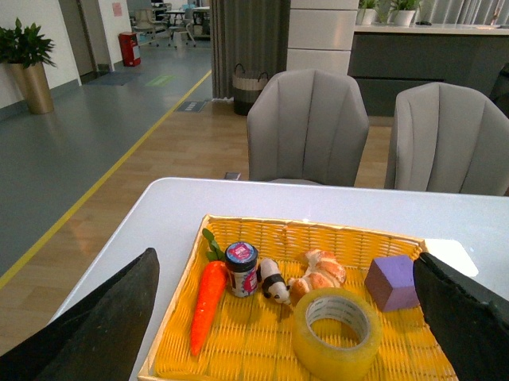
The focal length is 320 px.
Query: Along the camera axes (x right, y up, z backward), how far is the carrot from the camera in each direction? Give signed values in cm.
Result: (-5.9, -12.5, -48.0)
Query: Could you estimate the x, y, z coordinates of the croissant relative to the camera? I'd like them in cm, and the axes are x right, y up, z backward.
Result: (10.7, -12.0, -48.5)
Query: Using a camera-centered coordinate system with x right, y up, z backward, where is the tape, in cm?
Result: (9.1, -19.8, -37.1)
